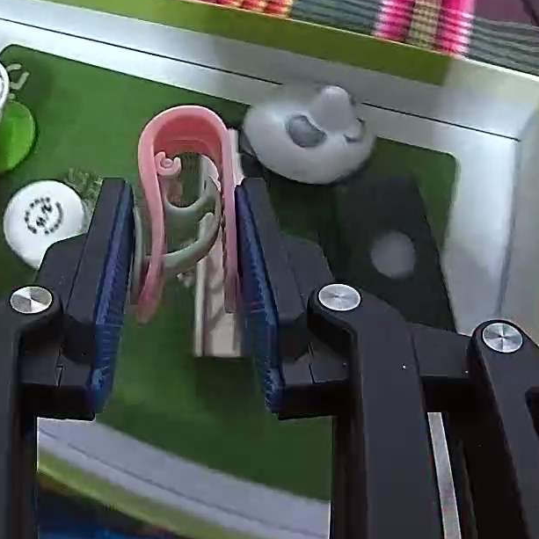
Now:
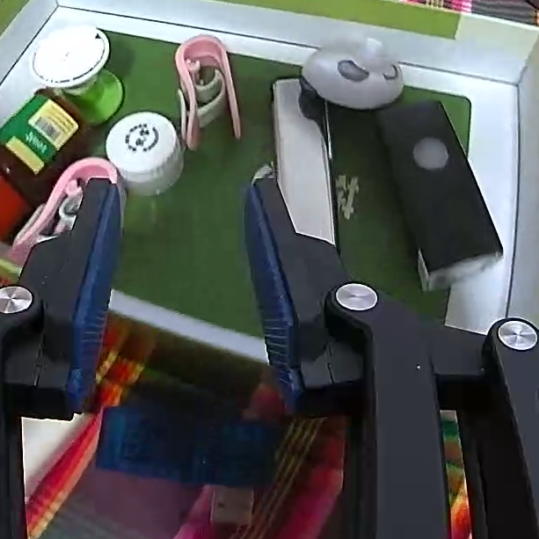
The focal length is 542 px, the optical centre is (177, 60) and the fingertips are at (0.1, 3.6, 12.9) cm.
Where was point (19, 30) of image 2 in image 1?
out of view
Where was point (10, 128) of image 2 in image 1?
out of view
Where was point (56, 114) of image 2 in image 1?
out of view
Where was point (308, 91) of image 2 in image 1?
[247, 155]
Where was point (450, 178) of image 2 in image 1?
[414, 293]
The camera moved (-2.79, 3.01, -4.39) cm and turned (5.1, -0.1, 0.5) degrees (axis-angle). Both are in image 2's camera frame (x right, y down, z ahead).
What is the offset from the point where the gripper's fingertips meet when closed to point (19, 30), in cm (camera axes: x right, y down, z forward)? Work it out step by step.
Same point in image 1: out of view, so can't triangulate
Estimated depth ≈ 26.1 cm
Right of the camera ≈ -7.8 cm
Down from the camera ≈ -1.5 cm
From the fingertips = (right, down, depth) - fingertips = (-7.8, -1.5, 26.1) - (0.1, 3.6, 12.9) = (-7.9, -5.1, 13.2) cm
Between the fingers? no
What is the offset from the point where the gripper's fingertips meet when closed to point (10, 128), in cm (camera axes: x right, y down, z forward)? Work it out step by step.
Same point in image 1: out of view, so can't triangulate
Estimated depth ≈ 19.4 cm
Right of the camera ≈ -6.2 cm
Down from the camera ≈ 2.6 cm
From the fingertips = (right, down, depth) - fingertips = (-6.2, 2.6, 19.4) - (0.1, 3.6, 12.9) = (-6.3, -1.0, 6.5) cm
Between the fingers? no
